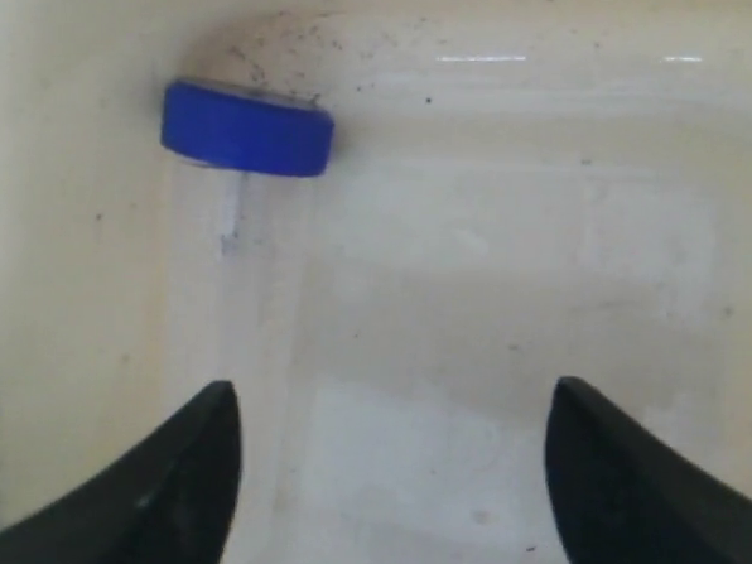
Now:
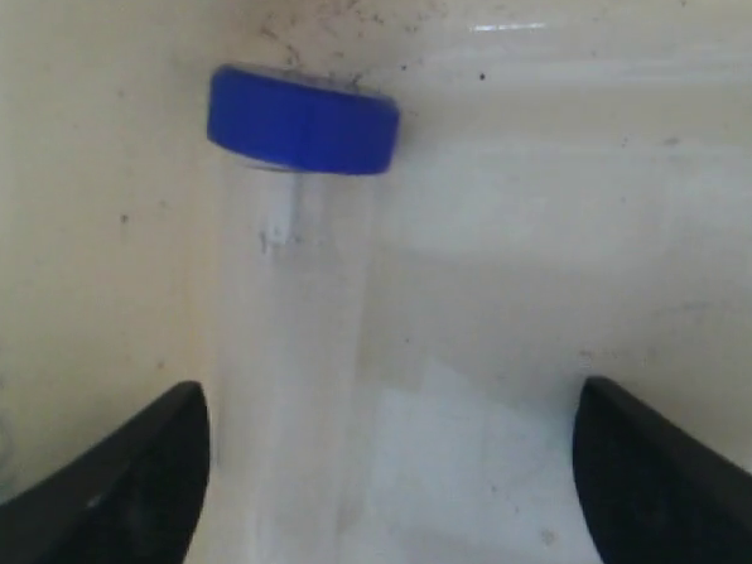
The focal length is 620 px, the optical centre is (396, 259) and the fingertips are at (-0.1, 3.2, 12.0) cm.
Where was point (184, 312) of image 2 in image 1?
[147, 308]
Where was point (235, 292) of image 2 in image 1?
[186, 288]
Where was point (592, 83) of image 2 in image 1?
[520, 109]
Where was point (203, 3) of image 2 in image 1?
[181, 26]
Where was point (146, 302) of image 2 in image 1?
[116, 297]
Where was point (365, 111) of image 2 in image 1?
[302, 123]
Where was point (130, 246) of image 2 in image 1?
[104, 245]
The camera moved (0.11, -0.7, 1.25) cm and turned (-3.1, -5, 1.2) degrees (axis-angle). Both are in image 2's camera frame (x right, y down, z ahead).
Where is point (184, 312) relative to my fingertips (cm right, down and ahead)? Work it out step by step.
In image 1: (147, 308)
Lens distortion: small
Without the rotation = (147, 308) rotated by (3.1, 5, -1.2) degrees = (209, 278)
Shift in y = 278 - 312 = -34 px
Pixels from centre = 278 - 259 = 19 px
Depth = (focal length · move down - pixels from centre · move ahead) / shift = (620 · (-0.7) - 19 · 1.25) / (-34) = (-434 - 23.75) / (-34) = -457.75 / (-34) = 13.5 cm
Right of the camera = (x - centre x) · depth / focal length = (184 - 396) · 13.5 / 620 = -4.6 cm
Down from the camera = (y - centre y) · depth / focal length = (312 - 259) · 13.5 / 620 = 1.2 cm
Offset = (right, down, depth) - fingertips = (-4.6, 1.2, 13.5) - (-0.1, 3.2, 12.0) = (-4.5, -2.0, 1.5) cm
Between the fingers? no
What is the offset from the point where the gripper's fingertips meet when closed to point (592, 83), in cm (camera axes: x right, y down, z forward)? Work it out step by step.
In image 1: (520, 109)
Lens distortion: small, but the parallax is too slight for a reliable depth
Depth by eye ≈ 11.2 cm
Right of the camera = (x - centre x) · depth / focal length = (592 - 396) · 11.2 / 620 = 3.5 cm
Down from the camera = (y - centre y) · depth / focal length = (83 - 259) · 11.2 / 620 = -3.2 cm
Offset = (right, down, depth) - fingertips = (3.5, -3.2, 11.2) - (-0.1, 3.2, 12.0) = (3.6, -6.4, -0.8) cm
Between the fingers? no
